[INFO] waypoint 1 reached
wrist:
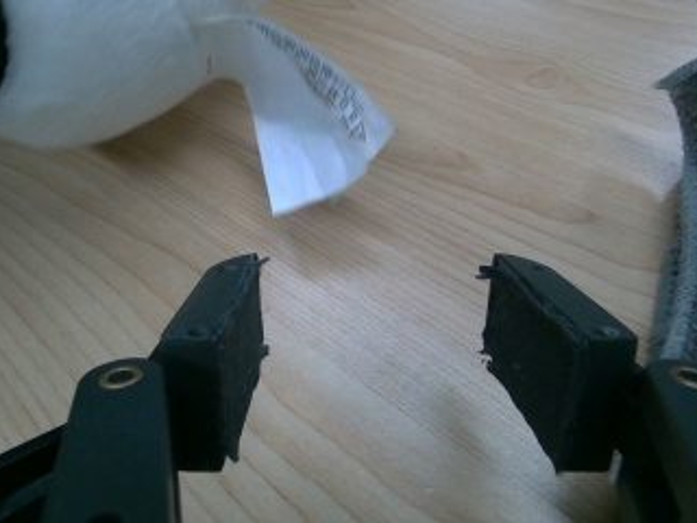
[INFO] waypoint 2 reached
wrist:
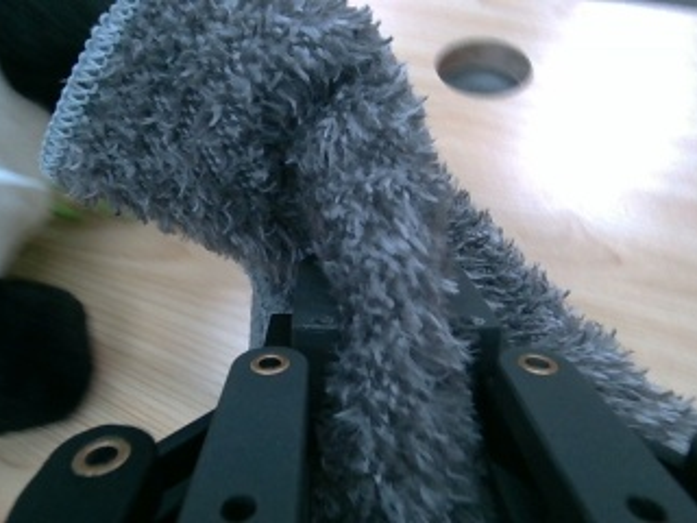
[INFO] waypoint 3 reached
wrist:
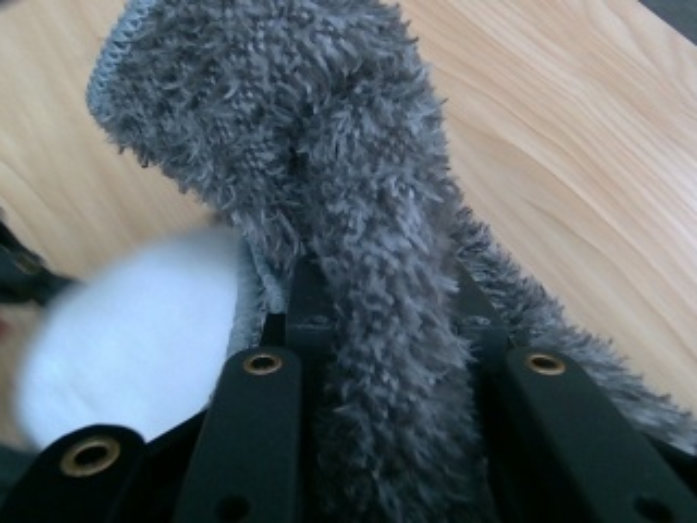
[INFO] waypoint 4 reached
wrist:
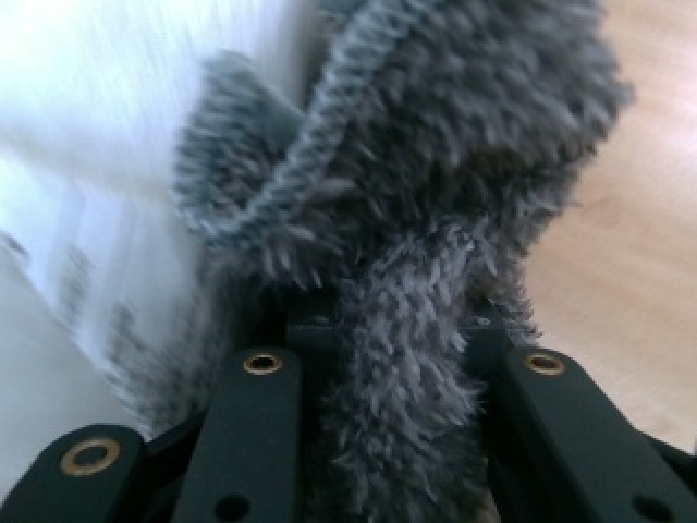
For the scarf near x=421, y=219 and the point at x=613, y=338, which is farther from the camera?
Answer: The point at x=613, y=338.
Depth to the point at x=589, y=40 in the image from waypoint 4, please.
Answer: 7cm.
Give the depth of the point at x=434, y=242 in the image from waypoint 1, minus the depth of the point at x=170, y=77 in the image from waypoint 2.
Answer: 8cm.
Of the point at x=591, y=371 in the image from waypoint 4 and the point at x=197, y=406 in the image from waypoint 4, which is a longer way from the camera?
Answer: The point at x=591, y=371 in the image from waypoint 4.
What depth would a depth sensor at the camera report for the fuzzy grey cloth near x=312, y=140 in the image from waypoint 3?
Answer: 9cm.
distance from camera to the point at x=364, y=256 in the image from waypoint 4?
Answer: 8cm.
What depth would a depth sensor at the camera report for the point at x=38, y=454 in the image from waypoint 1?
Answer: 6cm.
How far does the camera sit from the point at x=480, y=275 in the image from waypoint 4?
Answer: 8cm.
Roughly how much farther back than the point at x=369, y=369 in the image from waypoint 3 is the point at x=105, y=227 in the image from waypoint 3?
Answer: 16cm.
